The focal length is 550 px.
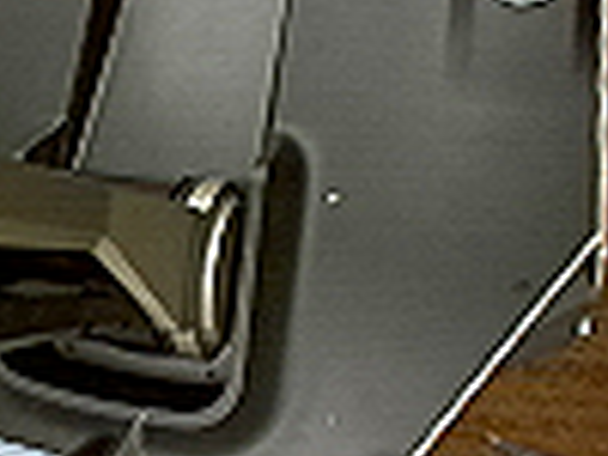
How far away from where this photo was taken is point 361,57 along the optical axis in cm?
43.8

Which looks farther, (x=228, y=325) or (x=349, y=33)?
(x=349, y=33)

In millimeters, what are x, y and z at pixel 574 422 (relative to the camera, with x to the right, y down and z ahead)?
(279, 203, 623)

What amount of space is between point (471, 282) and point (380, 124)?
13.2 cm

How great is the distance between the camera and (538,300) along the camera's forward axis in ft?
1.261

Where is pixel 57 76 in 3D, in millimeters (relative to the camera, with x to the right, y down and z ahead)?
(-228, -142, 482)

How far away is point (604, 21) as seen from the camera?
411mm

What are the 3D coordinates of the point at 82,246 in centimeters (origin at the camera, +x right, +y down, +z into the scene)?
(-10.3, 0.9, 24.5)

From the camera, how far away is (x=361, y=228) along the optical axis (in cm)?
41.4

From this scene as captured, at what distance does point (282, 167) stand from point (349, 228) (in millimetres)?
69

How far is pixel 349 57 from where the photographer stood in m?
0.440

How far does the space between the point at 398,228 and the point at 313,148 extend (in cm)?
8.7

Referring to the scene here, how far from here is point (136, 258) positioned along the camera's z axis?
0.282m

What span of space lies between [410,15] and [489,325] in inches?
9.47

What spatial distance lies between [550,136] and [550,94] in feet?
0.104

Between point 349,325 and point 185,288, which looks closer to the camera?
point 185,288

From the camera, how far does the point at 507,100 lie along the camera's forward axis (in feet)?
1.367

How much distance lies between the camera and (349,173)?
1.378 feet

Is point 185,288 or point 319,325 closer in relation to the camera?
point 185,288

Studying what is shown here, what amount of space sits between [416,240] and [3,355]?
0.338 meters

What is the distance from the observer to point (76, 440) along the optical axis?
1.372ft
